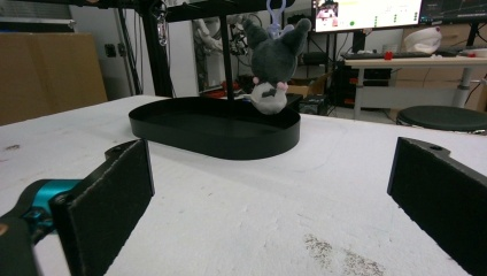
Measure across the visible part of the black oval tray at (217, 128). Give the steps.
True span ≈ 25.3 cm
Opposite edges: (129, 119), (299, 136)
Span in pixels = √((299 - 129)² + (136 - 119)²) = 171 px
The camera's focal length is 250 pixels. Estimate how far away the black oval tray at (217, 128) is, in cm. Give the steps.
Depth = focal length · true span / span in pixels = 250 · 25.3 / 171 = 37.0 cm
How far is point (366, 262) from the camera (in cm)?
15.5
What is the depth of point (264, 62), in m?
0.35
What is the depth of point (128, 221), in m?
0.08
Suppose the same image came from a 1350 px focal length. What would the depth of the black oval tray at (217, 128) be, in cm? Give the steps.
Depth = focal length · true span / span in pixels = 1350 · 25.3 / 171 = 199.7 cm
